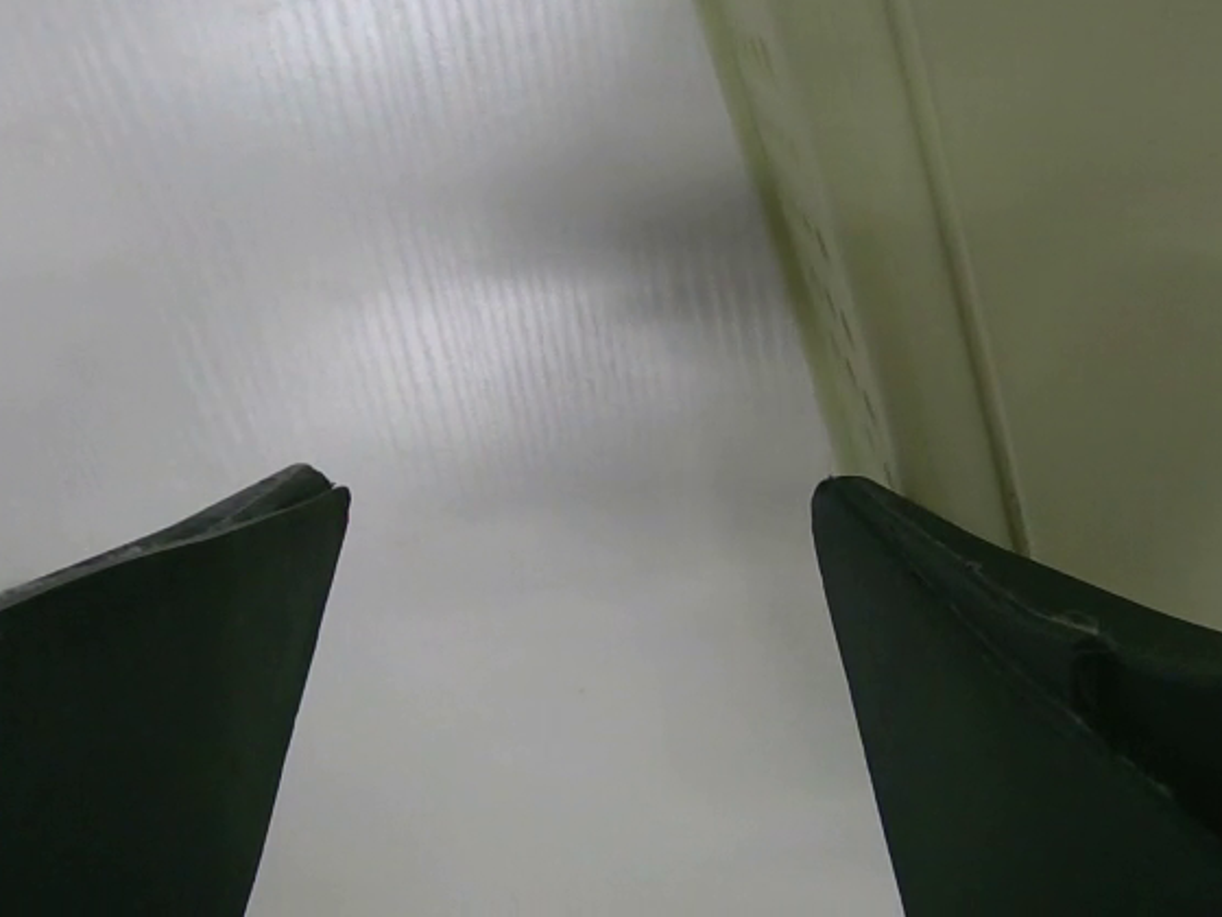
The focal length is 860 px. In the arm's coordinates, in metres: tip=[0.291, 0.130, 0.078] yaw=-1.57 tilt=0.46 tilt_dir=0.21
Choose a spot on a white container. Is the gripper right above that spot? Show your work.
White container: pixel (1011, 86)
Going straight down, the gripper lands at: (609, 345)
Gap right in the picture ≈ 0.085 m
Gap up in the picture ≈ 0.062 m
Picture right, in the arm's axes = (cos(yaw), sin(yaw)) = (cos(-1.57), sin(-1.57)) = (0.001, -1.000)
Picture up, in the arm's axes = (-sin(yaw), cos(yaw)) = (1.000, 0.001)
Move = gap right × picture right + gap up × picture up = 0.085 × (0.001, -1.000) + 0.062 × (1.000, 0.001) = (0.062, -0.085) m
Goal = tip + move = (0.291, 0.130) + (0.062, -0.085) = (0.353, 0.045) m
Distance to move = √(0.062² + (-0.085)²) = 0.105 m
Lined up (within 0.02 m)? 0.105 ≥ 0.02, so no
